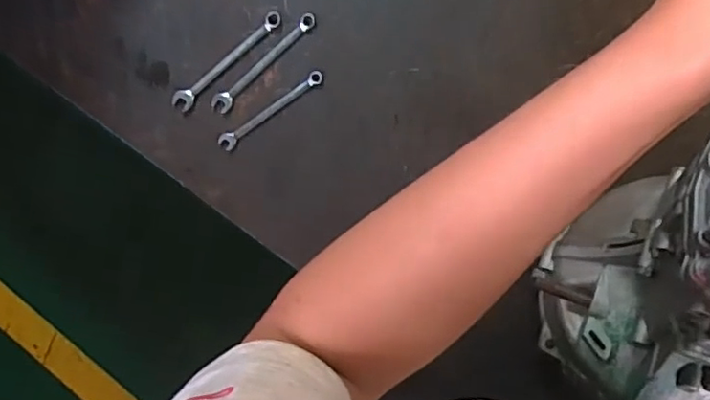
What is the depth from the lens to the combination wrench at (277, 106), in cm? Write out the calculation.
Edge pixels: (220, 147), (321, 72)
True size across the line of sight ≈ 16.1 cm
Size in the image = √((321 - 220)² + (147 - 72)²) = 126 px
Focal length ≈ 590 px
Depth = focal length × true size / size in the image = 590 × 16.1 / 126 = 75.4 cm
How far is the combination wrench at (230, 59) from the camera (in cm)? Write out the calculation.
Edge pixels: (175, 107), (276, 11)
True size across the line of sight ≈ 17.9 cm
Size in the image = √((276 - 175)² + (107 - 11)²) = 139 px
Depth = focal length × true size / size in the image = 590 × 17.9 / 139 = 76.0 cm
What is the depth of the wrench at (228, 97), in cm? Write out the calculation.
Edge pixels: (214, 110), (312, 13)
True size across the line of sight ≈ 18.0 cm
Size in the image = √((312 - 214)² + (110 - 13)²) = 138 px
Depth = focal length × true size / size in the image = 590 × 18.0 / 138 = 77.0 cm
